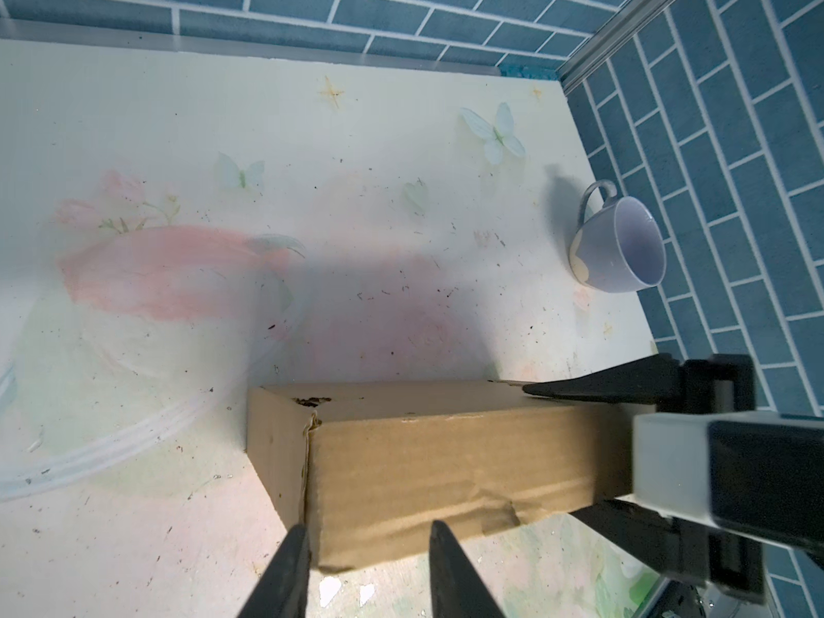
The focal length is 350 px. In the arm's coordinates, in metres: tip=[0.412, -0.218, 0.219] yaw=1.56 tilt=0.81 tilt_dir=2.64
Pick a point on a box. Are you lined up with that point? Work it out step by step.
Box: at (374, 460)
Where the gripper would land, going straight down: (312, 507)
Gap right in the picture: about 0.024 m
Gap up in the picture: about 0.015 m
Picture right, in the arm's axes = (cos(yaw), sin(yaw)) = (cos(1.56), sin(1.56)) = (0.011, 1.000)
Picture up, in the arm's axes = (-sin(yaw), cos(yaw)) = (-1.000, 0.011)
Move = gap right * picture right + gap up * picture up = 0.024 * (0.011, 1.000) + 0.015 * (-1.000, 0.011) = (-0.015, 0.024) m
New position = tip + move = (0.412, -0.218) + (-0.015, 0.024) = (0.397, -0.194) m
Length of the move = sqrt((-0.015)^2 + 0.024^2) = 0.028 m
Lined up (within 0.02 m)? 0.028 >= 0.02, so no
